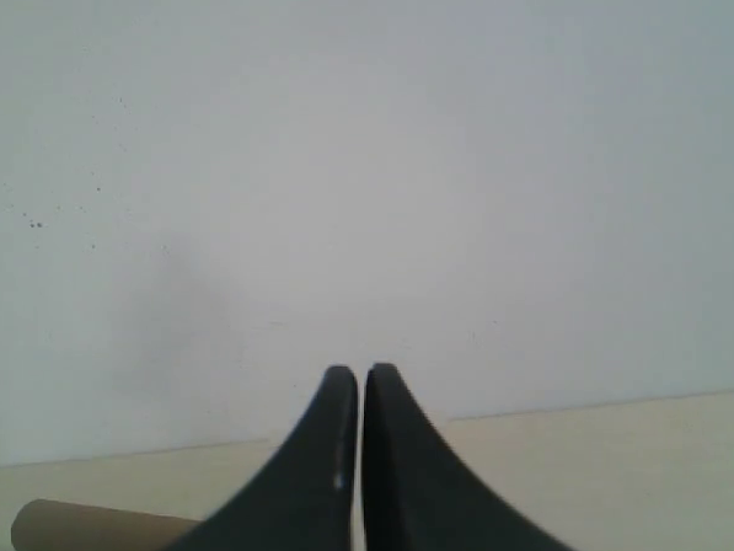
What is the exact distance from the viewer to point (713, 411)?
66.6 centimetres

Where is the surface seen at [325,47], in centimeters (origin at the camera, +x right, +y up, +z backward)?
(-4.4, 23.9, -62.7)

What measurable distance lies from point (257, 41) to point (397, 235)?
10.12 inches

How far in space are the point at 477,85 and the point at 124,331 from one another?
516mm

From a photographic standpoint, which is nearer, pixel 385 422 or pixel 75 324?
pixel 385 422

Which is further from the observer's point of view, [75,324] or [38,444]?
[38,444]

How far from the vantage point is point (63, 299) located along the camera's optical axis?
0.763m

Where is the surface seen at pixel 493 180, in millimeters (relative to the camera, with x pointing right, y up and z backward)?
(136, 103, -648)

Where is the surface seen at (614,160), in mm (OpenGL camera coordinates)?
(255, 119, -625)

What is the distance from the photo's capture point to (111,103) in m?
0.677

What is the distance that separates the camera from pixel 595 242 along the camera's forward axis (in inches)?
25.81

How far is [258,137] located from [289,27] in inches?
4.72

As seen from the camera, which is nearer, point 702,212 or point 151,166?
point 702,212

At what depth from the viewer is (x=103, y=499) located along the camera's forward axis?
733 mm

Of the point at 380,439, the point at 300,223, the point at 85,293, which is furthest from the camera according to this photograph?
the point at 85,293

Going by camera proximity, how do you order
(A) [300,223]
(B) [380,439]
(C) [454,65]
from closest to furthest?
(B) [380,439]
(C) [454,65]
(A) [300,223]

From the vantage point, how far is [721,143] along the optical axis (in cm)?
60.6

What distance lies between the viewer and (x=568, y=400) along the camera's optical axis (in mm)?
718

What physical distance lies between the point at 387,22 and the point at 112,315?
480mm

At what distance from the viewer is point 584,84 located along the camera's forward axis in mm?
606

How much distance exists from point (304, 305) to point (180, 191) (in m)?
0.196

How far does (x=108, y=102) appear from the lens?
2.223 ft

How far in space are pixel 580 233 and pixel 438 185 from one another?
0.161 metres
